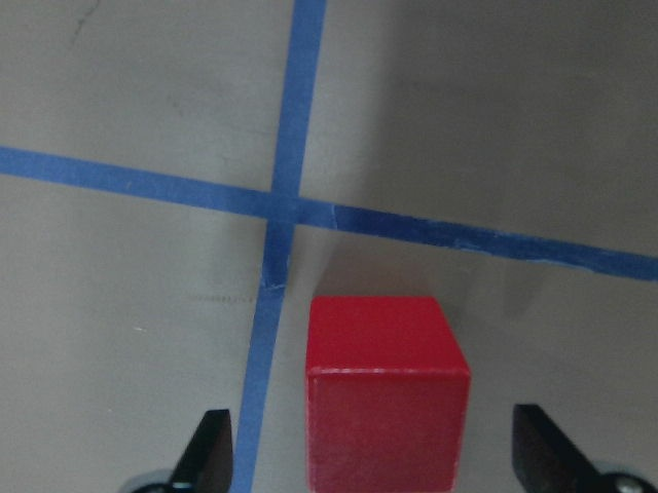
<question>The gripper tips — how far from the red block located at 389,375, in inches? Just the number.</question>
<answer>1.1</answer>
